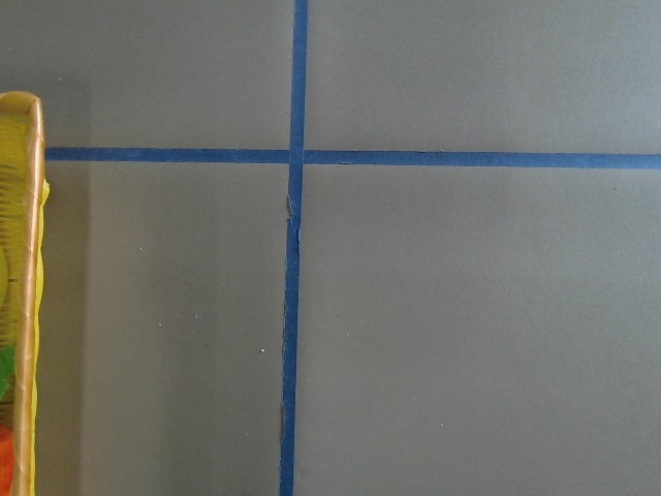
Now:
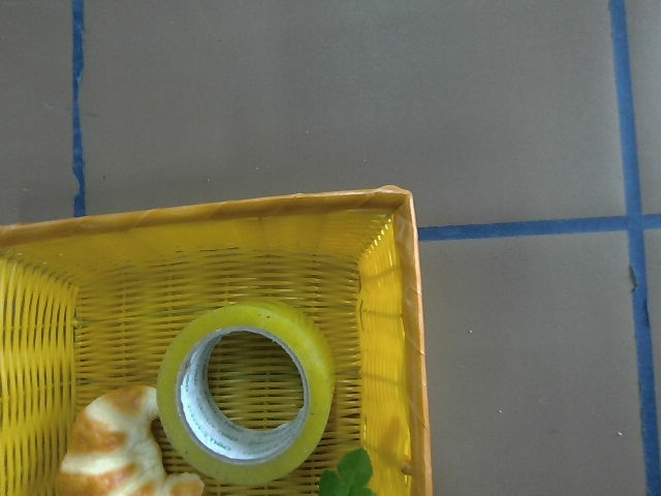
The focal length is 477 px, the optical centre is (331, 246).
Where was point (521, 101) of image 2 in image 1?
[206, 35]
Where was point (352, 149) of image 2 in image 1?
[49, 68]
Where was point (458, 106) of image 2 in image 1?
[149, 35]
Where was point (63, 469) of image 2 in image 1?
out of view
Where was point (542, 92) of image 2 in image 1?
[226, 27]
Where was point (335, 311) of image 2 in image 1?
[12, 220]
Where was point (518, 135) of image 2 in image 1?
[201, 67]
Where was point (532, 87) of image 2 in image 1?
[217, 22]
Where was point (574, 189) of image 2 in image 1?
[246, 122]
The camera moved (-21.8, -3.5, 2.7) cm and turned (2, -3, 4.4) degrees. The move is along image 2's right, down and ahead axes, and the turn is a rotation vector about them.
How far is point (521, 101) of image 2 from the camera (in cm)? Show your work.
In image 1: (206, 35)
Lens distortion: small
Corrected for the turn = (206, 35) rotated by (-2, 3, -4.4) degrees = (219, 66)
Shift in x = 219 − 521 = -302 px
Pixels from centre = 219 − 331 = -112 px
Depth = (focal length × move right − pixels from centre × move ahead) / shift = (477 × (-21.8) − (-112) × 2.7) / (-302) = (-10398.6 − (-302.4)) / (-302) = -10096.2 / (-302) = 33.4 cm
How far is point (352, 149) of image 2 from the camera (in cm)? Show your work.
In image 1: (49, 68)
Lens distortion: small
Corrected for the turn = (49, 68) rotated by (-2, 3, -4.4) degrees = (73, 112)
Shift in x = 73 − 352 = -279 px
Pixels from centre = 73 − 331 = -258 px
Depth = (focal length × move right − pixels from centre × move ahead) / shift = (477 × (-21.8) − (-258) × 2.7) / (-279) = (-10398.6 − (-696.6)) / (-279) = -9702 / (-279) = 34.8 cm
